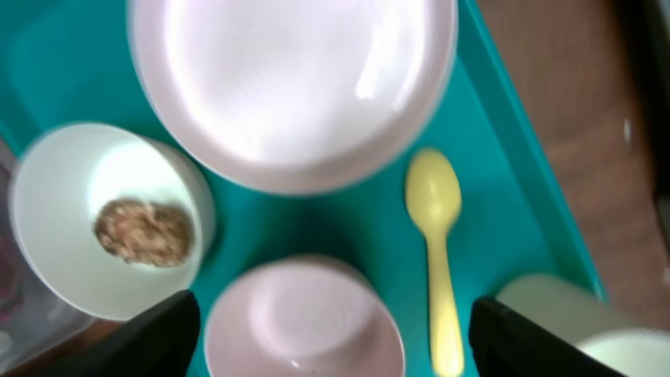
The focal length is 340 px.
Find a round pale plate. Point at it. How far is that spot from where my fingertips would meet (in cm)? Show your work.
Where the fingertips would meet: pixel (332, 309), depth ≈ 9.5 cm
Round pale plate: pixel (294, 84), depth ≈ 21.2 cm
Ahead = object depth - fingertip depth = 21.2 - 9.5 = 11.7 cm
Right of the fingertips ≈ -2.5 cm
Down from the fingertips ≈ -9.9 cm
Total distance = sqrt(ahead^2 + right^2 + down^2) = sqrt(11.7^2 + (-2.5)^2 + (-9.9)^2) = 15.5 cm
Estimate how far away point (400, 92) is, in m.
0.203
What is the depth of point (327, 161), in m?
0.215
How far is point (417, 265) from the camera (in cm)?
22.9
